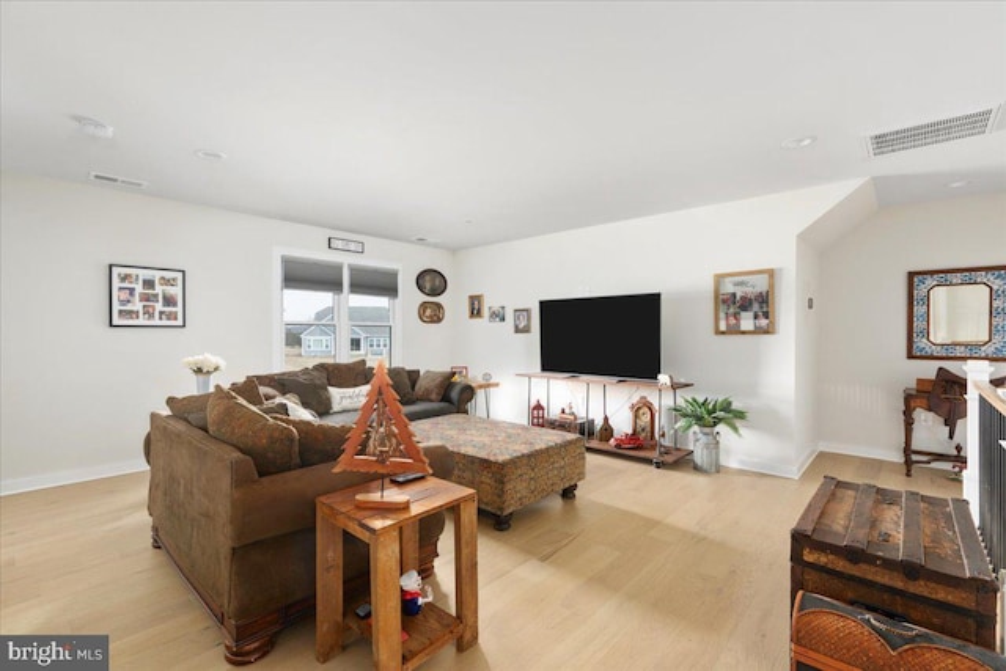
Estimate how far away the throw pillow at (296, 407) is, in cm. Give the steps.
Opposite edges: (273, 399), (319, 418)
Actual span ≈ 30.7 cm
Span in pixels = √((319 − 273)² + (418 − 399)²) = 50 px
Focal length ≈ 440 px
Distance from the camera = focal length × actual span ÷ span in pixels = 440 × 30.7 ÷ 50 = 270.2 cm
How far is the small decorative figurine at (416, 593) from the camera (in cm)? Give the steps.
Opposite edges: (415, 570), (415, 616)
Actual span ≈ 18.5 cm
Span in pixels = 616 − 570 = 46 px
Distance from the camera = focal length × actual span ÷ span in pixels = 440 × 18.5 ÷ 46 = 177.0 cm
